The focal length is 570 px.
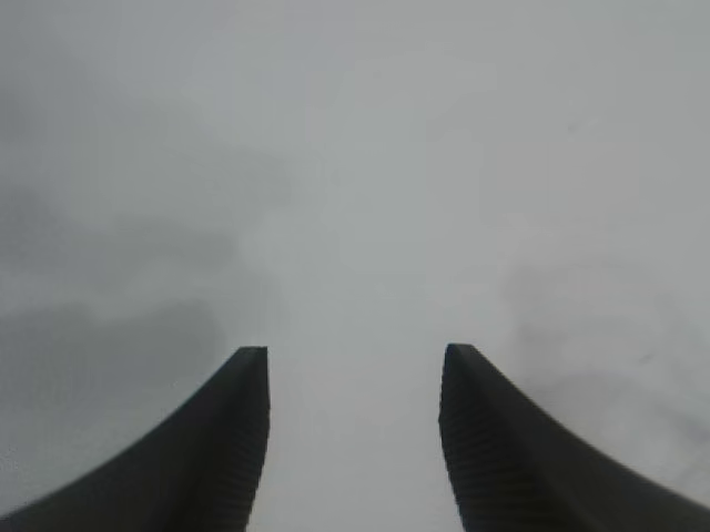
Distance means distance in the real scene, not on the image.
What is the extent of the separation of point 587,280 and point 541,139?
79 mm

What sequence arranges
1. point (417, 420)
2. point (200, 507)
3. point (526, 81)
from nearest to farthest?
1. point (200, 507)
2. point (417, 420)
3. point (526, 81)

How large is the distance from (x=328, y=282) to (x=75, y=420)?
0.381ft

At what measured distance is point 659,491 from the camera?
70 millimetres

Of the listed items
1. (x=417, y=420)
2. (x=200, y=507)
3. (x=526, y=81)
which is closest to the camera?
(x=200, y=507)

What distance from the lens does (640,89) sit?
1.060ft

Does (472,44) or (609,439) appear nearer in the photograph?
(609,439)

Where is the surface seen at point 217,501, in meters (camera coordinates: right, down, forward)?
(-0.021, 0.036, 0.084)

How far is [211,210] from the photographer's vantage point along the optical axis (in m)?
0.268

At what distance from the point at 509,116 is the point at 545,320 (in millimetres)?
110

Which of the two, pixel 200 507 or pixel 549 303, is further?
pixel 549 303

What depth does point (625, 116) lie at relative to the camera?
31.5 cm

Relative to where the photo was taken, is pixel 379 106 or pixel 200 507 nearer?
pixel 200 507

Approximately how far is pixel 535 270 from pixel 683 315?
7.5cm

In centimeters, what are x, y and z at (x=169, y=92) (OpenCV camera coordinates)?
(-9.7, -7.9, 28.8)

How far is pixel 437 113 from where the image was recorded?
30.1cm

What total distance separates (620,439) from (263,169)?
0.205m

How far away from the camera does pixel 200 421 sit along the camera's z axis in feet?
0.289

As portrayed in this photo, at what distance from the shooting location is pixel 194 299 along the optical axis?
251mm

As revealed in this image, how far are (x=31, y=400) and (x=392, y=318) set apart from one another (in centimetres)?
15.0

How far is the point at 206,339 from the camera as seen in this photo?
0.246 metres

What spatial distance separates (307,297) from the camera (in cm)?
25.8

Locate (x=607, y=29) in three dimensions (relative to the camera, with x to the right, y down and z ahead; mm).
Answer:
(143, -130, 338)
